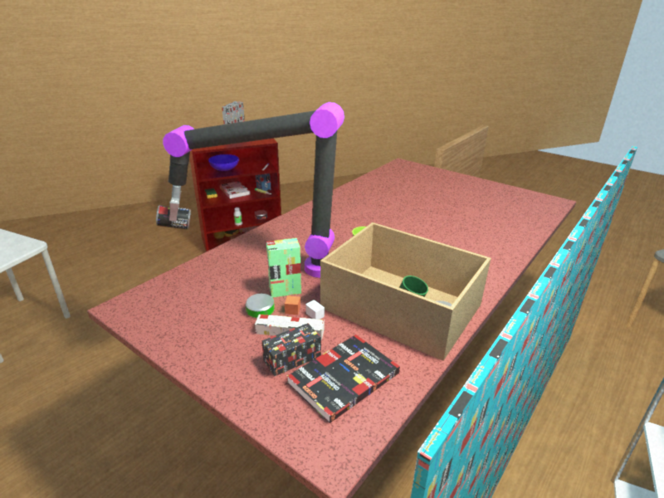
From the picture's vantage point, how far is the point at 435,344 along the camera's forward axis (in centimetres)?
120.0

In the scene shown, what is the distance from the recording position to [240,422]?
1033mm

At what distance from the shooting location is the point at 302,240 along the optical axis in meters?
1.769

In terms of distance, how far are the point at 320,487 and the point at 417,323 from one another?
0.478 m

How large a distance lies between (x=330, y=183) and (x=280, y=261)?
0.933 ft

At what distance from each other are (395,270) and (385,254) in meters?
0.066

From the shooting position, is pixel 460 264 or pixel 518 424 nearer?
pixel 460 264

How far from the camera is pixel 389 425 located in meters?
1.029

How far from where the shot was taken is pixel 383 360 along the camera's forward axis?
1.172 meters

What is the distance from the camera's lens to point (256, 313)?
1339 millimetres

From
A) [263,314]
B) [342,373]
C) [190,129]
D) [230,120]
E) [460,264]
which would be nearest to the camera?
[342,373]

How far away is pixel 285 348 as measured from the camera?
114.3cm

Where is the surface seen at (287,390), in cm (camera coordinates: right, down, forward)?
(-10.8, 34.6, 111.5)

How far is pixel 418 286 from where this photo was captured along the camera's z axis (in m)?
1.319

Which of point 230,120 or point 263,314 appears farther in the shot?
point 230,120

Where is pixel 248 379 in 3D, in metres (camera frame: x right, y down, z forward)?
(-0.209, 0.328, 1.144)

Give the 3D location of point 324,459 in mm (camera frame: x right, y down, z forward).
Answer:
(-16, 440, 954)

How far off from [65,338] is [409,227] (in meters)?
1.860

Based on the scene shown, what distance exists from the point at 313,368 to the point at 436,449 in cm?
53.5

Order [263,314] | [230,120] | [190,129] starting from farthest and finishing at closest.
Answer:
1. [230,120]
2. [190,129]
3. [263,314]

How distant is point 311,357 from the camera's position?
1197 mm

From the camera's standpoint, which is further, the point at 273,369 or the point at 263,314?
the point at 263,314

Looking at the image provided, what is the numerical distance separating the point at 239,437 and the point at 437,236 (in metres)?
1.147
